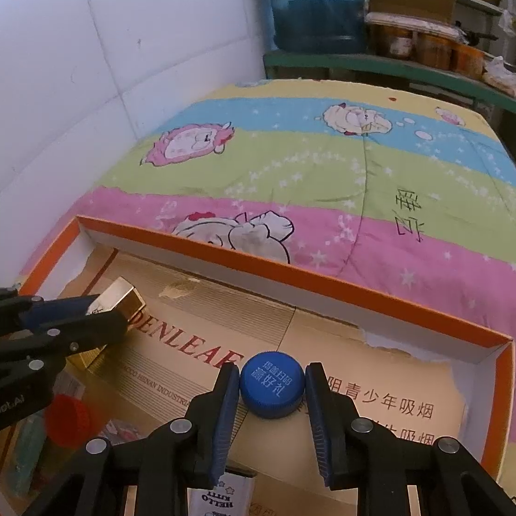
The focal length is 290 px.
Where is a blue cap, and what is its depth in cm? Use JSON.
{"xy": [273, 380], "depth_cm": 12.0}
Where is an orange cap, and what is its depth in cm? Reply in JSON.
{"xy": [66, 416], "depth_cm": 11.6}
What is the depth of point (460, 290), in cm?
15.2
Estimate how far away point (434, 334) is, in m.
0.120
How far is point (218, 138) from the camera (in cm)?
28.5
